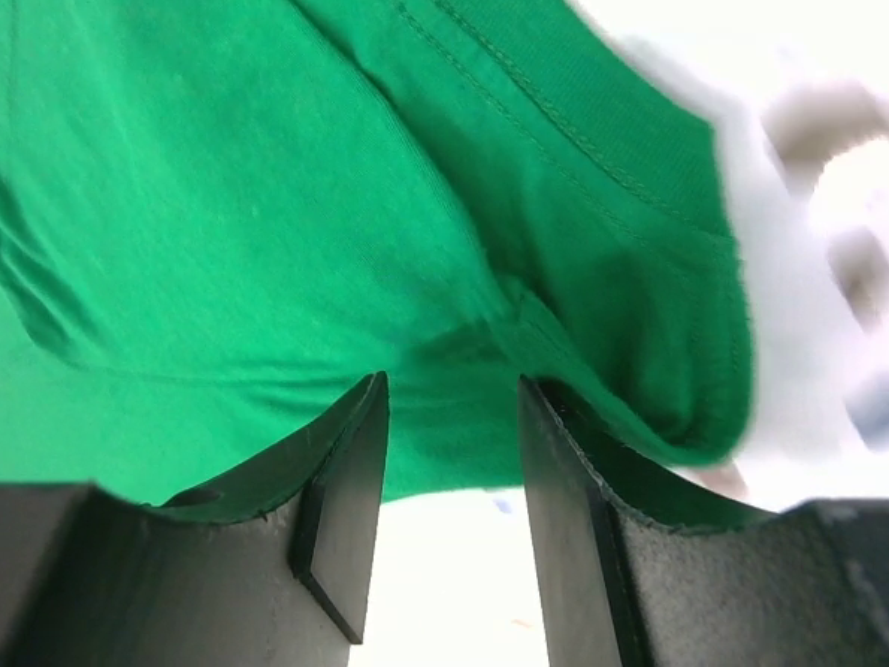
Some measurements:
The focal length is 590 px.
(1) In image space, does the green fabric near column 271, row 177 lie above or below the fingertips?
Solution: above
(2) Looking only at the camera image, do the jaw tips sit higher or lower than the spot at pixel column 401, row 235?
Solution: lower
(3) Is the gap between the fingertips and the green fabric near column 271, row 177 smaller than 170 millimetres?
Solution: yes
